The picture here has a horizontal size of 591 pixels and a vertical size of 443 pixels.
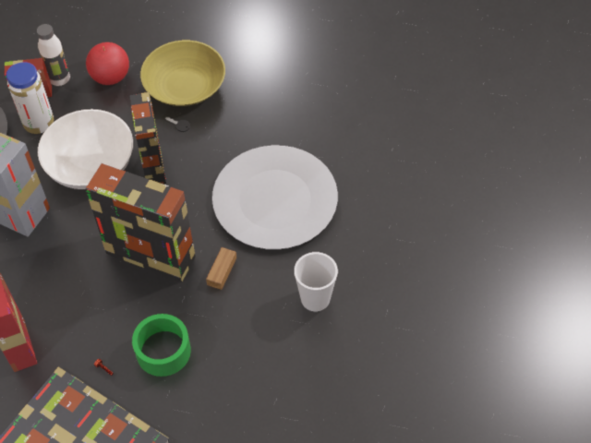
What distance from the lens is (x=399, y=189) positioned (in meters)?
1.919

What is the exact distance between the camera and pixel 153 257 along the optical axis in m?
1.783

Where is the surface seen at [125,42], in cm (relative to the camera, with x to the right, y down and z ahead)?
(-35.4, -37.1, 212.6)

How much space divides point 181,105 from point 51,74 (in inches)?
10.90

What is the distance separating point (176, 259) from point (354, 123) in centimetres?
48.2

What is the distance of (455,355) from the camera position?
1733 millimetres

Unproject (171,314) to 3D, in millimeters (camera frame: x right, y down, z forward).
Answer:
(-216, 162, 1782)

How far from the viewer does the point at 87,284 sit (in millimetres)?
1815

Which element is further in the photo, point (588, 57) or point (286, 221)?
point (588, 57)

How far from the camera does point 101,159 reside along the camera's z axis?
77.14 inches

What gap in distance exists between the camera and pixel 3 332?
5.292 feet

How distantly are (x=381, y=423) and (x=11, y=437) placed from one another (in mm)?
598

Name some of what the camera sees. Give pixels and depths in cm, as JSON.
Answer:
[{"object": "plate", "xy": [274, 197], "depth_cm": 190.8}]

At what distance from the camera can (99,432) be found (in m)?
1.648

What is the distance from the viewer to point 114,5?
2185 mm

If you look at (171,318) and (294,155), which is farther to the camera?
(294,155)

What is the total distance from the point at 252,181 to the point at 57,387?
1.721ft

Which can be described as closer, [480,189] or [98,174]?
[98,174]
